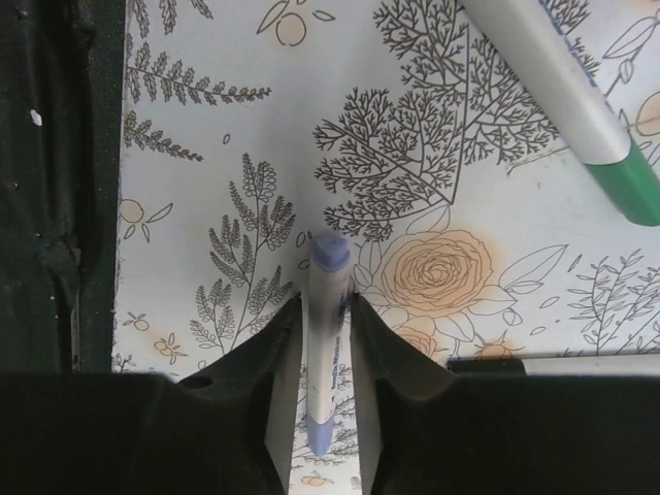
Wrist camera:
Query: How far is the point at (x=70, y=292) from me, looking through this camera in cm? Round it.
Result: 15
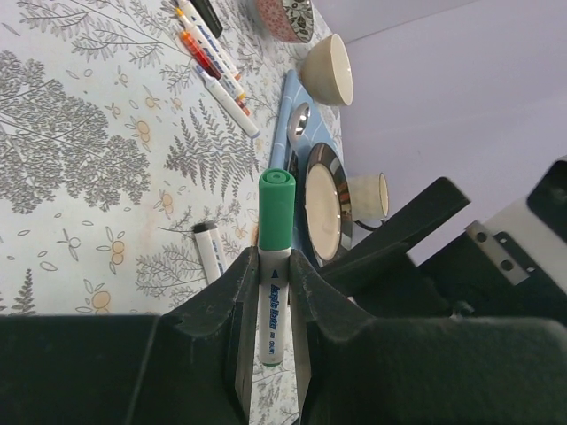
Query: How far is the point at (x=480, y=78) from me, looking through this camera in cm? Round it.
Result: 69
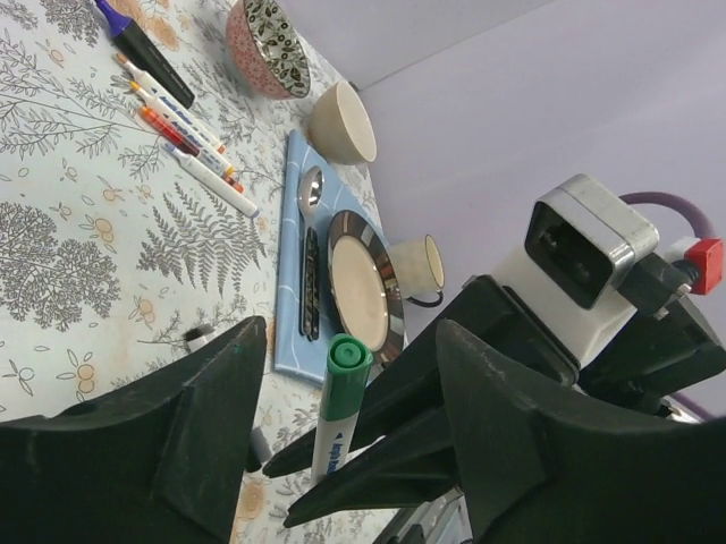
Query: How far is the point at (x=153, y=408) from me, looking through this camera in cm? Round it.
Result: 8
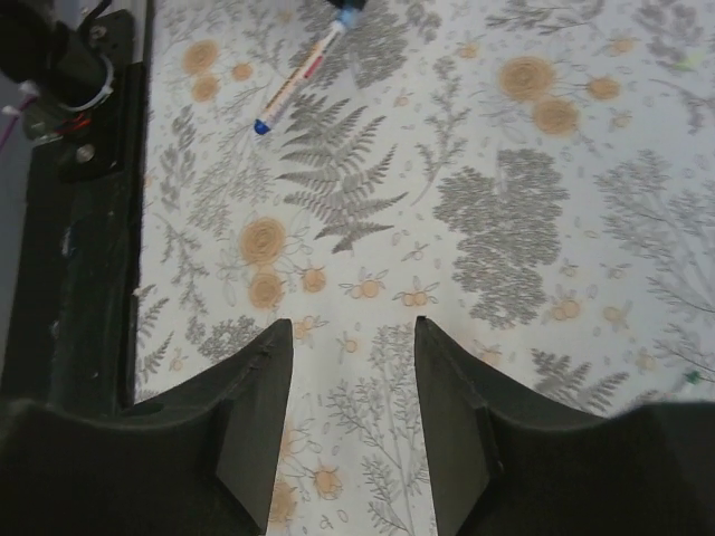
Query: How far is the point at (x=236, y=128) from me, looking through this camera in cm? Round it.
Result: 39
